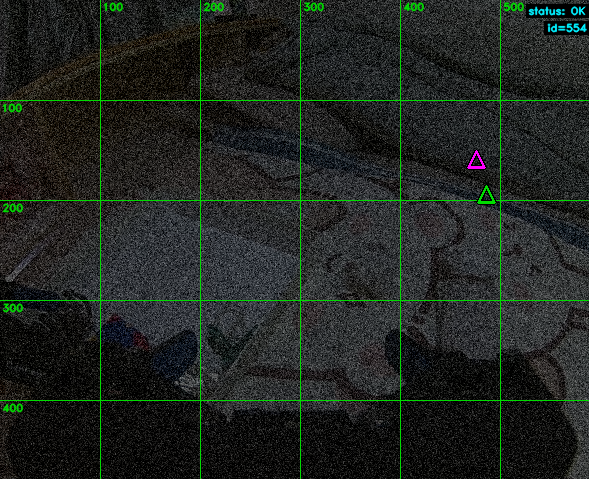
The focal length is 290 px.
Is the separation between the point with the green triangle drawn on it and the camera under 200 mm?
Nope.

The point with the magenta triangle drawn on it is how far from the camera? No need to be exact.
It's about 512 mm away.

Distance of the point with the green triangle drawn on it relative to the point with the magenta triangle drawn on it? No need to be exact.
I get 88 mm.

